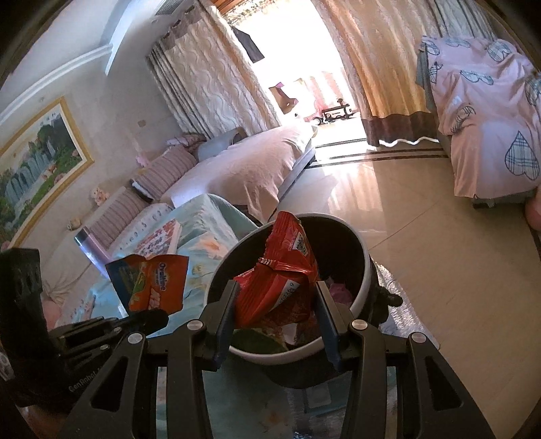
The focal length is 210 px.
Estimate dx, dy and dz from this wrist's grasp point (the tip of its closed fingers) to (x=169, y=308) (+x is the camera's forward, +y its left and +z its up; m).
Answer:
(0.021, 0.088, -0.027)

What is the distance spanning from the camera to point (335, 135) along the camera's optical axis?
2.038 meters

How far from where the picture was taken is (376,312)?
0.585 feet

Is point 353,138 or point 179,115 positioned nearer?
point 353,138

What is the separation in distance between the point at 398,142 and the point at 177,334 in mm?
1818

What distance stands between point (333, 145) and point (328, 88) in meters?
1.290

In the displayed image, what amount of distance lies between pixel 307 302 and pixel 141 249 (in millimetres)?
517

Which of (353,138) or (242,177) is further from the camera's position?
(353,138)

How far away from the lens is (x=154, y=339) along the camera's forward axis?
0.068 metres

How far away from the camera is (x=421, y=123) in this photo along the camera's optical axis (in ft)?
3.695

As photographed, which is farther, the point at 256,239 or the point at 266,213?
the point at 266,213

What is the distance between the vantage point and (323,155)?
1722 millimetres

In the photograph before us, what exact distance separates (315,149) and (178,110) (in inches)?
69.94

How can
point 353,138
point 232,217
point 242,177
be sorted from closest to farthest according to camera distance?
point 232,217, point 242,177, point 353,138

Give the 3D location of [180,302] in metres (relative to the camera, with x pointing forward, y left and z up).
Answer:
(0.159, 0.080, -0.060)

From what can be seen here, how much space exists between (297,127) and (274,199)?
71.5 centimetres

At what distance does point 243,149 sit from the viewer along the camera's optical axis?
1.450m

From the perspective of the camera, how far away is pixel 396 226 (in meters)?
0.780

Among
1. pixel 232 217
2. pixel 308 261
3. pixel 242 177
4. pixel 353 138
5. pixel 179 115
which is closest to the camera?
pixel 308 261

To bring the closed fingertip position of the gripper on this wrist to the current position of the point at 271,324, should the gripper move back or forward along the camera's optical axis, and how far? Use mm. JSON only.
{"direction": "back", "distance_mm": 26}

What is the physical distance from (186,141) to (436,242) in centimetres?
246.0

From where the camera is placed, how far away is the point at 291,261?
11.2 cm

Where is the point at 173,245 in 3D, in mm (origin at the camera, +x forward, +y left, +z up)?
(400, 210, -29)

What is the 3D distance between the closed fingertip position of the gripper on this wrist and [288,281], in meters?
0.028

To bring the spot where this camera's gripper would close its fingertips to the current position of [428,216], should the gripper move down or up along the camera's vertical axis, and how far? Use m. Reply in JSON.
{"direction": "up", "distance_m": 0.101}

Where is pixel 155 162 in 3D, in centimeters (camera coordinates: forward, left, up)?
(183.5, 123.6, 71.6)

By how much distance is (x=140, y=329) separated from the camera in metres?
0.111
